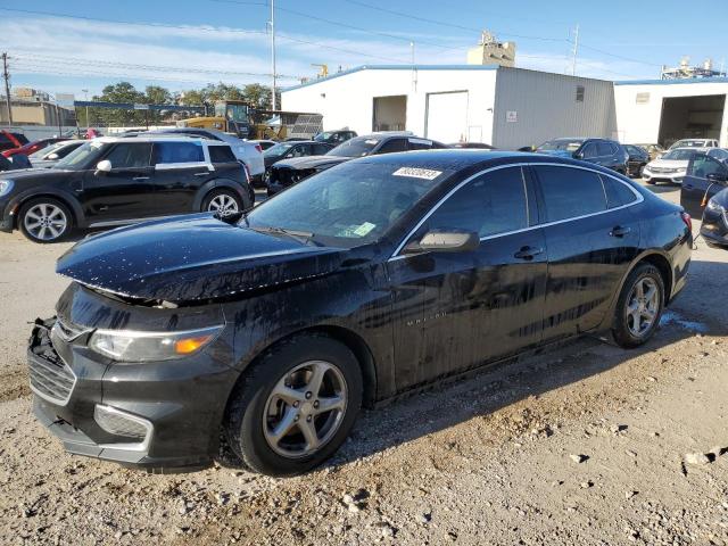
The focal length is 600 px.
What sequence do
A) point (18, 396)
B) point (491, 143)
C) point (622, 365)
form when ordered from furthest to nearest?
point (491, 143)
point (622, 365)
point (18, 396)

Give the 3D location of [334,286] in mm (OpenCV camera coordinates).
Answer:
(-149, 67, 3082)

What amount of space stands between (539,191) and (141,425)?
296 centimetres

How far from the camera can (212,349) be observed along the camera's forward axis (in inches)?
107

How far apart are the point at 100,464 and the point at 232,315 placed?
120cm

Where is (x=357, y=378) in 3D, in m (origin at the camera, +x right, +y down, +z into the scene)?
(-0.03, 0.56, 3.19)

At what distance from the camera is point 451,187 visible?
12.1 ft

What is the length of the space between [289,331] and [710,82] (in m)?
43.2

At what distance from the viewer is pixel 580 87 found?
123ft

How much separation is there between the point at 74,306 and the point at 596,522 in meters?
2.73

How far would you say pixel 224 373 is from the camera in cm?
273

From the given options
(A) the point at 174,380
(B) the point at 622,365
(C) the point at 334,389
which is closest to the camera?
(A) the point at 174,380

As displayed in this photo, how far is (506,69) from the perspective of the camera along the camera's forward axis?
32125 millimetres

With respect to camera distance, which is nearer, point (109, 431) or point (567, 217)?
point (109, 431)

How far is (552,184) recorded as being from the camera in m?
4.31

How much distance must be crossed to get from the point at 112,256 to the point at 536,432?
2607mm

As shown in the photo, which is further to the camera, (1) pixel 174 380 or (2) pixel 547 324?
(2) pixel 547 324

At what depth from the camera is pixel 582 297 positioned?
436cm

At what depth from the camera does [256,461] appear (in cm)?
291

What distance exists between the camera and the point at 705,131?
4806 centimetres

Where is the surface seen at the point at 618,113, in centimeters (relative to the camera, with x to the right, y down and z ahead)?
(1739, -1093, 4103)

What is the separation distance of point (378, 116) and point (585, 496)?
127 ft
